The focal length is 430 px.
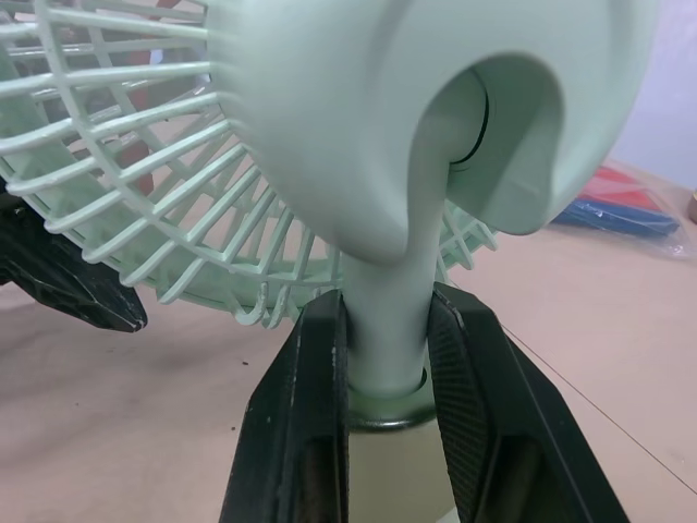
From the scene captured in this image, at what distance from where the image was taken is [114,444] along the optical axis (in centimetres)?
18.8

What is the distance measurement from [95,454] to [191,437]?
0.130 ft

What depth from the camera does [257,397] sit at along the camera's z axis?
0.067 meters

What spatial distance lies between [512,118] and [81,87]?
0.221ft

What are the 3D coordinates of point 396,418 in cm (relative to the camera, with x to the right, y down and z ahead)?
(1.0, 3.4, 9.1)

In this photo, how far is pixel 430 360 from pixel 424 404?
13 mm

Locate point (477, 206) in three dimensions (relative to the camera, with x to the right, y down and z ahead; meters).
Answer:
(0.021, -0.009, 0.070)

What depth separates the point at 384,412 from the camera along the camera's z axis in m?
0.092

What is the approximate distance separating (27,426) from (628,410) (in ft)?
0.958

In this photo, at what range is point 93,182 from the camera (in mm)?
77

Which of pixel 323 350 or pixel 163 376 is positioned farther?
pixel 163 376

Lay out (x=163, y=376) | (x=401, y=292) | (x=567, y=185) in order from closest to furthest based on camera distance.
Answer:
(x=567, y=185)
(x=401, y=292)
(x=163, y=376)

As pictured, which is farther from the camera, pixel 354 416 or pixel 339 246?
pixel 354 416

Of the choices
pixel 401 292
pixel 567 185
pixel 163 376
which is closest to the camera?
pixel 567 185

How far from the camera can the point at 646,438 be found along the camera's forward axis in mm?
206

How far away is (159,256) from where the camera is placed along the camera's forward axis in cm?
8.3

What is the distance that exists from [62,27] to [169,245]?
3.8 centimetres

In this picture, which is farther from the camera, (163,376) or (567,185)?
(163,376)

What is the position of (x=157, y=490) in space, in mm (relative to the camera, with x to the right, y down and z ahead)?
(-79, 94, 173)

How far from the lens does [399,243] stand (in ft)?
0.198

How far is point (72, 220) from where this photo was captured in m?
0.074

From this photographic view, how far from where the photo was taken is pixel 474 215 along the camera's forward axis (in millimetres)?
71
